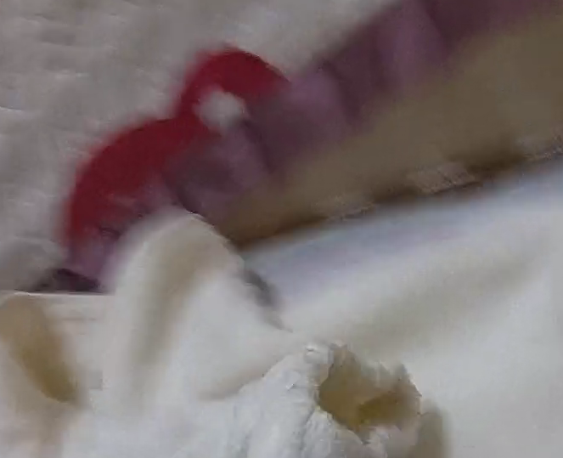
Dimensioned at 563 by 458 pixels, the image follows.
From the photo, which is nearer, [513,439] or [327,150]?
[513,439]

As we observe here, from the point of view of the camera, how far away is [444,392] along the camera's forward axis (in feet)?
0.696

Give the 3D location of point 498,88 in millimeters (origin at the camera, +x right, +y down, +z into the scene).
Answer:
(103, -71, 293)

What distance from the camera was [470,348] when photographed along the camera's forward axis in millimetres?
223

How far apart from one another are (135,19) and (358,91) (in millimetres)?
114

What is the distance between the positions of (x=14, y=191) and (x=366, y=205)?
205 mm

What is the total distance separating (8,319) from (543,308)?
0.269 metres

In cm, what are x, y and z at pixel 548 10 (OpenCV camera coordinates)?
(11.8, -10.5, 26.2)

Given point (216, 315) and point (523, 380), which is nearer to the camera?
point (523, 380)

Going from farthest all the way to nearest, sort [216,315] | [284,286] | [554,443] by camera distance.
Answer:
[284,286] > [216,315] > [554,443]

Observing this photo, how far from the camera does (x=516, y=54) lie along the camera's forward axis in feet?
0.918

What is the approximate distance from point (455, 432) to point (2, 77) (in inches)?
11.31

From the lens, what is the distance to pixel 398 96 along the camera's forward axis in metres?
0.301

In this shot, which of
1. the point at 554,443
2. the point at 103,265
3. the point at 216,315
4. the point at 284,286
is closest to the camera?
the point at 554,443

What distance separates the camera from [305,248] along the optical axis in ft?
1.098

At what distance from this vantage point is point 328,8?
0.923 feet

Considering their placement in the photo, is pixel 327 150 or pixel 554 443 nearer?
pixel 554 443

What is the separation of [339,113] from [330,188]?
0.044 metres

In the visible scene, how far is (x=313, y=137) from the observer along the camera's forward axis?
0.319 m

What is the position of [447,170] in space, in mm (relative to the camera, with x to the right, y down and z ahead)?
(86, -32, 324)

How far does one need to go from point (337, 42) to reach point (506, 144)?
100mm

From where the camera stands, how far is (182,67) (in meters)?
0.308

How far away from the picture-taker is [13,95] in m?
0.326
